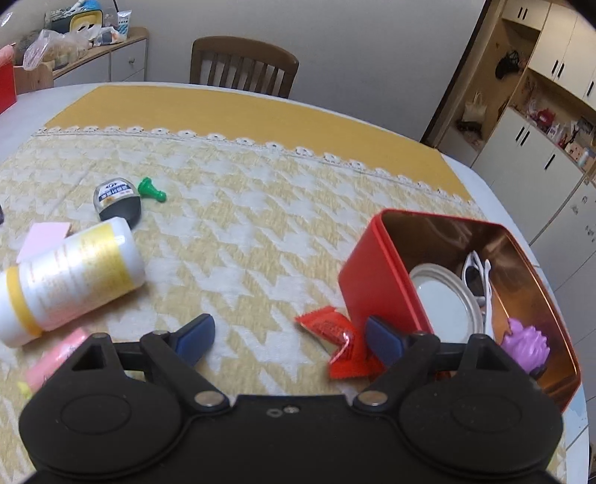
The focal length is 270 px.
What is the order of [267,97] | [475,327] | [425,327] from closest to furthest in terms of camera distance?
[425,327] < [475,327] < [267,97]

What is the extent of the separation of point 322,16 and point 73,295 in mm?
1124

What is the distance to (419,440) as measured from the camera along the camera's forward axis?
4.0cm

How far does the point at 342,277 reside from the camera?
200 millimetres

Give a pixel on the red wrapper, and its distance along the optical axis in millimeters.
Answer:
[335, 335], 156 millimeters

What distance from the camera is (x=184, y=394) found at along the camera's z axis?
0.183ft

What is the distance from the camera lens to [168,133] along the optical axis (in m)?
0.28

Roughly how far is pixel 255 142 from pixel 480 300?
290 millimetres

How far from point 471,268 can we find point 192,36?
45.37 inches

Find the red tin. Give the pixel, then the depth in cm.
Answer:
(376,276), 15.8 cm

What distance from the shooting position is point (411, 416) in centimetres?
4.8

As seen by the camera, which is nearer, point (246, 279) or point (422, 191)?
point (246, 279)

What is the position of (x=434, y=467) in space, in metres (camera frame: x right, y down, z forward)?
(0.026, 0.039, 0.034)

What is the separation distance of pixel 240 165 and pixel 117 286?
0.593 feet

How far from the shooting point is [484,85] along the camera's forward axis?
1958mm

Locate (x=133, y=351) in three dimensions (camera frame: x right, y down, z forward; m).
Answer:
(-0.055, 0.034, 0.081)

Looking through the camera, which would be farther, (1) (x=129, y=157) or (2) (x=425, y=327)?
(1) (x=129, y=157)

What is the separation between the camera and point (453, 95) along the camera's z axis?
7.299ft

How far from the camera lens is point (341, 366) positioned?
14.3 centimetres
